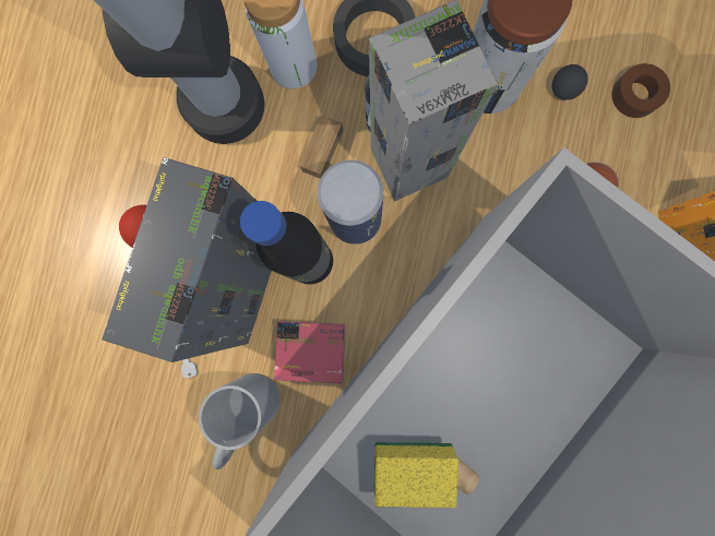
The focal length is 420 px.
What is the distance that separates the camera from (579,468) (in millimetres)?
443

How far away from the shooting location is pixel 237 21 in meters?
0.570

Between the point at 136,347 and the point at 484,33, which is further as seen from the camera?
the point at 484,33

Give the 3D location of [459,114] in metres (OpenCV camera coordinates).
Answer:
(0.082, -0.124, 0.342)

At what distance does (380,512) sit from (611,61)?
0.638 meters

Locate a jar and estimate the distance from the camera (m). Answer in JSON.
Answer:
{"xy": [521, 25], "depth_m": 0.395}

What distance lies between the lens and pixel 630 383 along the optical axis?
1.552ft

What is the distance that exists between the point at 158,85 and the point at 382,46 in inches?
14.82

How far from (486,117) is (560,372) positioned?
0.334m

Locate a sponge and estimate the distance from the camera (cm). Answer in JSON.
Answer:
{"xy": [415, 475], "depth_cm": 43.2}

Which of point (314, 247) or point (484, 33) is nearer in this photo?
point (314, 247)

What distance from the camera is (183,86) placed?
1.498 feet

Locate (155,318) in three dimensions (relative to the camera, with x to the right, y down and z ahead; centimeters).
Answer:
(-15.9, 4.0, 32.8)

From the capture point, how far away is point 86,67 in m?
0.571

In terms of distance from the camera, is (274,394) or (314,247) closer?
(314,247)

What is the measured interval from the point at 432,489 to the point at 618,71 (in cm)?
56.1

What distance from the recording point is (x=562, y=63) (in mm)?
546

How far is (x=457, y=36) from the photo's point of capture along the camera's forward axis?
1.062 ft

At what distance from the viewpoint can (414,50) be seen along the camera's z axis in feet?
1.062
